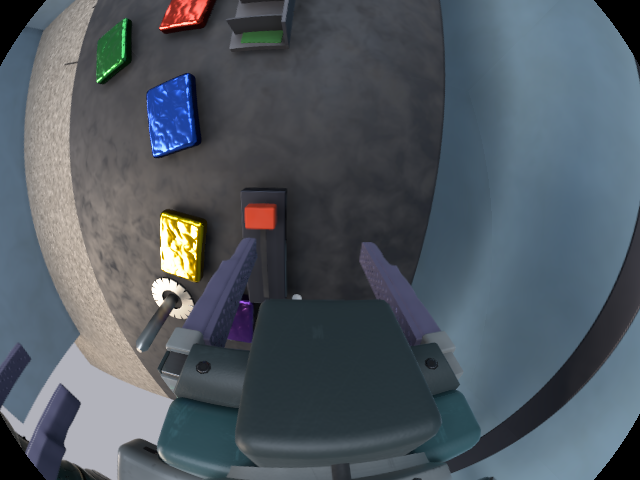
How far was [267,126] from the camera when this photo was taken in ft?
0.842

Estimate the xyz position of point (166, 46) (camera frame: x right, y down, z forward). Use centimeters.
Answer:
(-23.5, -29.6, 18.0)

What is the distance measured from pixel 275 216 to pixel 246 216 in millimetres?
36

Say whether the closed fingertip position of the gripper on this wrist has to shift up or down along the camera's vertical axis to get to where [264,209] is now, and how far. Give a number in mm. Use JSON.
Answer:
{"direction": "up", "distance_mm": 44}

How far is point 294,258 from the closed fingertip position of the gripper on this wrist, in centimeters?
17.1

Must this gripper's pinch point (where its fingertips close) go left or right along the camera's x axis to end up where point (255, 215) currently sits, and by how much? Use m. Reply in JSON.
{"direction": "left", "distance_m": 0.069}

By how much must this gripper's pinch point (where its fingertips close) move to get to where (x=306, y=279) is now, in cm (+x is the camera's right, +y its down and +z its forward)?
(-1.4, 5.6, 18.4)

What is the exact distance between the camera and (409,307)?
9.5 centimetres

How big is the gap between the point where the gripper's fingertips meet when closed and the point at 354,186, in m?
0.164

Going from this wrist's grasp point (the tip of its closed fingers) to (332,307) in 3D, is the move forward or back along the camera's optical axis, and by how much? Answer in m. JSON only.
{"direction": "back", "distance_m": 0.121}

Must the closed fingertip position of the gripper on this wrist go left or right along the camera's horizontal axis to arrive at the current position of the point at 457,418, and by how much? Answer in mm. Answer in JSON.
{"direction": "right", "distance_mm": 43}

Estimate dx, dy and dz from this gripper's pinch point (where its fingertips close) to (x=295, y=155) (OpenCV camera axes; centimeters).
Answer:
(-2.4, -12.0, 10.7)

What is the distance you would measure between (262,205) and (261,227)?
27 millimetres

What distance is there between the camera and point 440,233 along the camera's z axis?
2.628ft

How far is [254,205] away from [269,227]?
3.3 centimetres

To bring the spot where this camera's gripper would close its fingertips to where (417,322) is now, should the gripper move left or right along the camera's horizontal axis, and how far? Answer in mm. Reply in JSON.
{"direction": "right", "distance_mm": 51}

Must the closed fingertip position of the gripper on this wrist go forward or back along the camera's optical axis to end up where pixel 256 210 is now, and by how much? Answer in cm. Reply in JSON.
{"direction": "forward", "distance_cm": 8.5}

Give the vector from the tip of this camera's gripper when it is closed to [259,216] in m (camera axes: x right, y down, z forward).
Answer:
(-0.064, -0.036, 0.088)

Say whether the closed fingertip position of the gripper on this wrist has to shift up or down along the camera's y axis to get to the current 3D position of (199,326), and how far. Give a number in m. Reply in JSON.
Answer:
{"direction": "down", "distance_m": 0.027}

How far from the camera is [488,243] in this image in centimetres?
53.2
